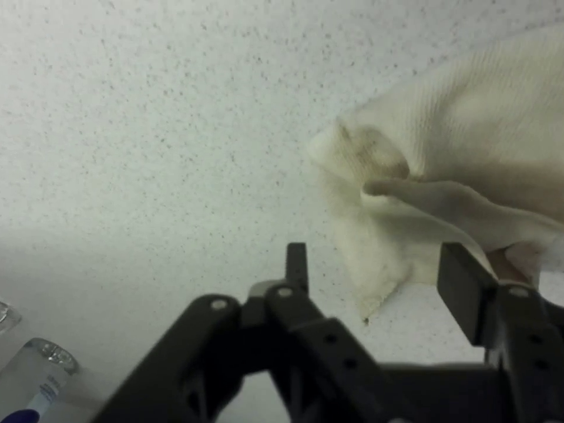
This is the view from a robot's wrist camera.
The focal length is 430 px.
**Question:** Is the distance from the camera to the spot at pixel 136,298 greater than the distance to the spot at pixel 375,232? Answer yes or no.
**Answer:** Yes

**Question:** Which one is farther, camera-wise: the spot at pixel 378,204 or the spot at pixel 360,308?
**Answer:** The spot at pixel 360,308 is the farther one.

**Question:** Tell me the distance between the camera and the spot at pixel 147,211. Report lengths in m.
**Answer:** The depth is 0.343 metres.

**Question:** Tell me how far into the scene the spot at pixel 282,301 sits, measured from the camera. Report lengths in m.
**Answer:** 0.120 metres, roughly.

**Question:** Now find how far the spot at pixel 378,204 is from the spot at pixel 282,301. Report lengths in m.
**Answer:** It comes to 0.113 metres.

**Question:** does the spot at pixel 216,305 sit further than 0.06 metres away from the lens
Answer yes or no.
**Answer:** Yes

